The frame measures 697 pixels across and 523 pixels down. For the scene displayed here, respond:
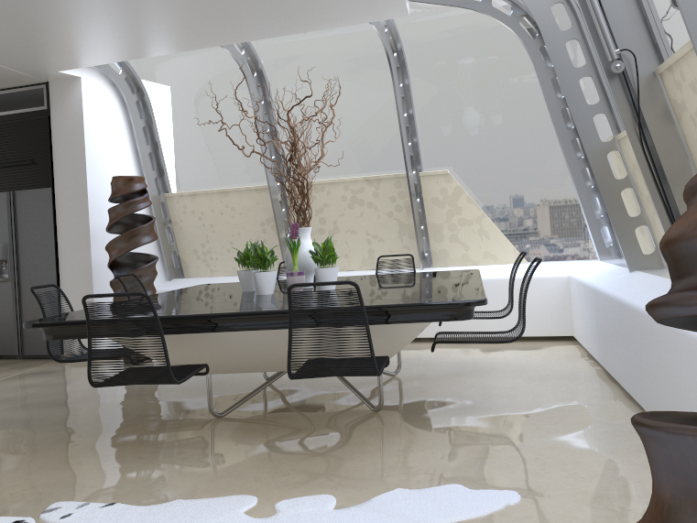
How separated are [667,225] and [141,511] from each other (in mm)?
3057

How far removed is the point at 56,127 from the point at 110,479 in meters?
5.41

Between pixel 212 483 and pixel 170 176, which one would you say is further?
pixel 170 176

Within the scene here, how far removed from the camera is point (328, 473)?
389 cm

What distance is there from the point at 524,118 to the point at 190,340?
4421 millimetres

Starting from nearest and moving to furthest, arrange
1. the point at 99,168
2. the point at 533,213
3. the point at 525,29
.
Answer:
the point at 525,29 < the point at 533,213 < the point at 99,168

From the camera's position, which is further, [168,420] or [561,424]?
[168,420]

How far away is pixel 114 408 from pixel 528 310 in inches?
153

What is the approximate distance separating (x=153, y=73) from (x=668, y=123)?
614 centimetres

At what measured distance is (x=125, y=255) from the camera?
8243 millimetres

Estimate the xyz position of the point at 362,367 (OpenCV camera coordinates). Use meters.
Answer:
(0.07, 0.53, 4.11)

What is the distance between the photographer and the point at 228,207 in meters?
9.19

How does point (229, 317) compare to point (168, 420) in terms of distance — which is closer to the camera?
point (229, 317)

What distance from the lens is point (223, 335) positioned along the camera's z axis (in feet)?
15.2

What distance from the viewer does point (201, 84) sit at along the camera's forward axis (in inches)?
348

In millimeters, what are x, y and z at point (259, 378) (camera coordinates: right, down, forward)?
(-719, 949, 6676)

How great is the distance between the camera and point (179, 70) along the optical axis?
8778 mm

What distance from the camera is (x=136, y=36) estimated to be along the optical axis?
684 centimetres

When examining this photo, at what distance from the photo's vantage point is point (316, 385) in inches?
245

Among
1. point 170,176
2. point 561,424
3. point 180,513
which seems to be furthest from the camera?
point 170,176

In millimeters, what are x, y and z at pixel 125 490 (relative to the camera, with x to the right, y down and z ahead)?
(-1032, 1061, 3867)

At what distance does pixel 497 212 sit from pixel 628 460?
15.2ft

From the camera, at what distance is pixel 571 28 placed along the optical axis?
5.93m
